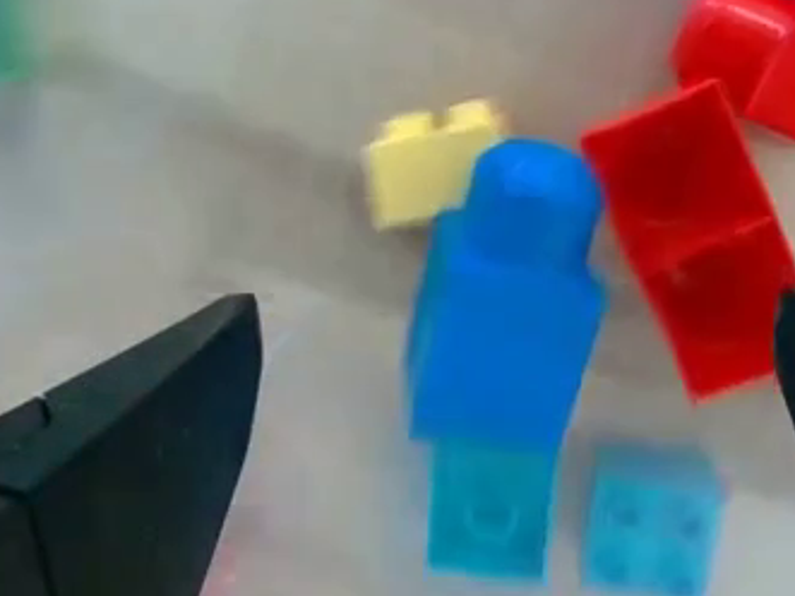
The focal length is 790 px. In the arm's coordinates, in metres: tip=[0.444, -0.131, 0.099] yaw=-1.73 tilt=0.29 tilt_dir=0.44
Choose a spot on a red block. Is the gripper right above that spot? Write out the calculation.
Red block: at (692, 210)
Where the gripper would land: (556, 272)
Error right in the picture: about 0.029 m
Error up in the picture: about 0.011 m
Picture right, in the arm's axes = (cos(yaw), sin(yaw)) = (cos(-1.73), sin(-1.73)) = (-0.159, -0.987)
Picture up, in the arm's axes = (-sin(yaw), cos(yaw)) = (0.987, -0.159)
Move = error right * picture right + error up * picture up = 0.029 * (-0.159, -0.987) + 0.011 * (0.987, -0.159) = (0.006, -0.030) m
New position = tip + move = (0.444, -0.131) + (0.006, -0.030) = (0.450, -0.161) m
Length of the move = sqrt(0.006^2 + (-0.030)^2) = 0.031 m
Lined up (within 0.02 m)? 0.031 >= 0.02, so no
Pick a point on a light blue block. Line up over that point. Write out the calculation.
Light blue block: at (495, 484)
Where the gripper would land: (556, 272)
Error right in the picture: about -0.016 m
Error up in the picture: about -0.063 m
Picture right, in the arm's axes = (cos(yaw), sin(yaw)) = (cos(-1.73), sin(-1.73)) = (-0.159, -0.987)
Picture up, in the arm's axes = (-sin(yaw), cos(yaw)) = (0.987, -0.159)
Move = error right * picture right + error up * picture up = -0.016 * (-0.159, -0.987) + (-0.063) * (0.987, -0.159) = (-0.060, 0.026) m
New position = tip + move = (0.444, -0.131) + (-0.060, 0.026) = (0.384, -0.105) m
Length of the move = sqrt((-0.060)^2 + 0.026^2) = 0.065 m
Already lined up (within 0.02 m)? 0.065 >= 0.02, so no
